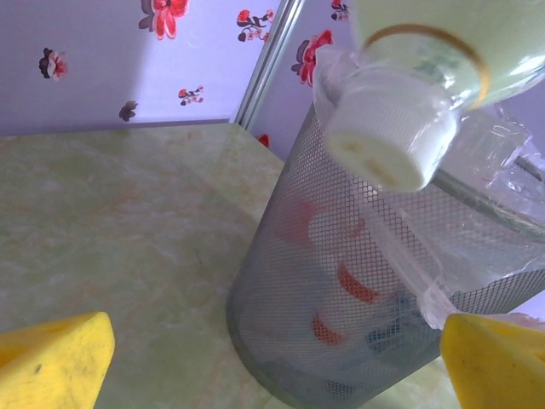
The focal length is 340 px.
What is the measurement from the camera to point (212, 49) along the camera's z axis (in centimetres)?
66.0

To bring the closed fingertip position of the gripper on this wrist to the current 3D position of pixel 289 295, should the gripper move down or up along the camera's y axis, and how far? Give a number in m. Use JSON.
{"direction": "down", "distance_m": 0.052}

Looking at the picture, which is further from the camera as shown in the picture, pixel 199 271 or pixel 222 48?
pixel 222 48

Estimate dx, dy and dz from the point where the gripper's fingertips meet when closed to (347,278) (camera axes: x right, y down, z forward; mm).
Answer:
(55, 25, 155)

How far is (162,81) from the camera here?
24.50 inches

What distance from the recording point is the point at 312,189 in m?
0.261

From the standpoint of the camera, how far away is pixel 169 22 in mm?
558

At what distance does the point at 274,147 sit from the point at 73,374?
789 millimetres

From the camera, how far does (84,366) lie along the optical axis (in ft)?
0.271

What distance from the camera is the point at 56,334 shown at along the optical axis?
7.6 cm

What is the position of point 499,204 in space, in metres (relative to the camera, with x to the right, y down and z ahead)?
(0.121, 0.000, 0.176)

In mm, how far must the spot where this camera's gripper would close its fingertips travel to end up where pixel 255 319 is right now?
261

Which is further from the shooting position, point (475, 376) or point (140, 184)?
point (140, 184)

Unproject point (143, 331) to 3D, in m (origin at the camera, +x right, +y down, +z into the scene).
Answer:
(-0.129, 0.128, 0.333)

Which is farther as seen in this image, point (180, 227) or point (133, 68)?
point (133, 68)

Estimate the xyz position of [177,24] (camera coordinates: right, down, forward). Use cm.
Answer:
(-16.3, -30.9, 57.1)

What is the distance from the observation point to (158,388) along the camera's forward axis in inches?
11.78

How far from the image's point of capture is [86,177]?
0.465 meters

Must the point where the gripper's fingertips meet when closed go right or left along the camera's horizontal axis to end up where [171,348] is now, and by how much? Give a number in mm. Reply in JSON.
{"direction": "left", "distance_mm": 102}

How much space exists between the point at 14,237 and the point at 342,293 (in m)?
0.343

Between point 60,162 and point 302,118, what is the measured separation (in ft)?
1.651

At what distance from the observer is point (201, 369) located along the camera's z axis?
32.9cm

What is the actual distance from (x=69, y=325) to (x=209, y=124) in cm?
71.0

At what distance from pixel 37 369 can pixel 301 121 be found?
760 mm

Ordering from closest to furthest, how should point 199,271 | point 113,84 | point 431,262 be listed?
point 431,262
point 199,271
point 113,84

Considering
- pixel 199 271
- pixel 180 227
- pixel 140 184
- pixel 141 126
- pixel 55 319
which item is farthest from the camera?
pixel 141 126

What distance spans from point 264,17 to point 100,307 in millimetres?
639
